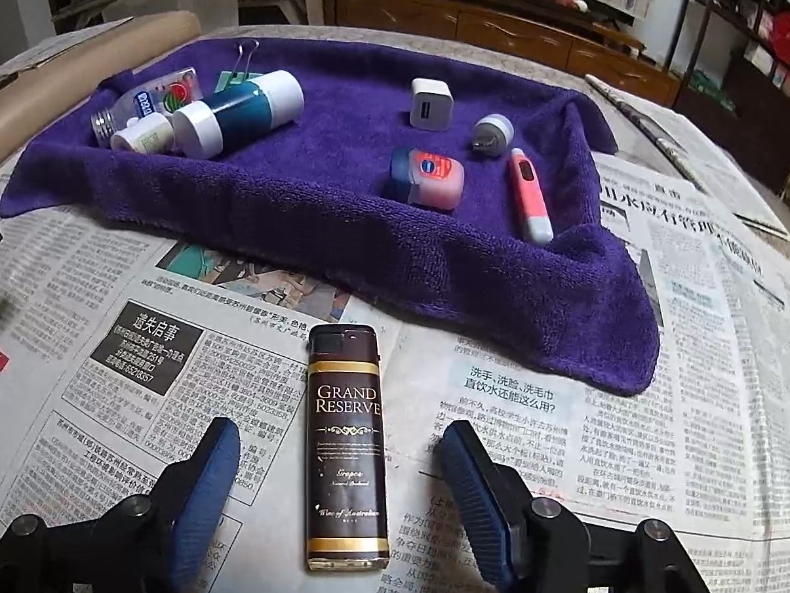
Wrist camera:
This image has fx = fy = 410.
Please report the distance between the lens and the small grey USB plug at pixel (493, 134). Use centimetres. Around 20.3 centimetres.
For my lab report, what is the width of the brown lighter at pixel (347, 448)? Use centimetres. About 2.2 centimetres across.
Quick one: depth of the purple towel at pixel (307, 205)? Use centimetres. It's about 13.9 centimetres away.
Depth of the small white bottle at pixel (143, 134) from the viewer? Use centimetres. The small white bottle at pixel (143, 134) sits about 19.3 centimetres away.
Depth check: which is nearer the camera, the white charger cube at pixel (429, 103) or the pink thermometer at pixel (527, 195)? Should be the pink thermometer.
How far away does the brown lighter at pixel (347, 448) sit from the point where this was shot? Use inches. I'd estimate 4.4 inches.
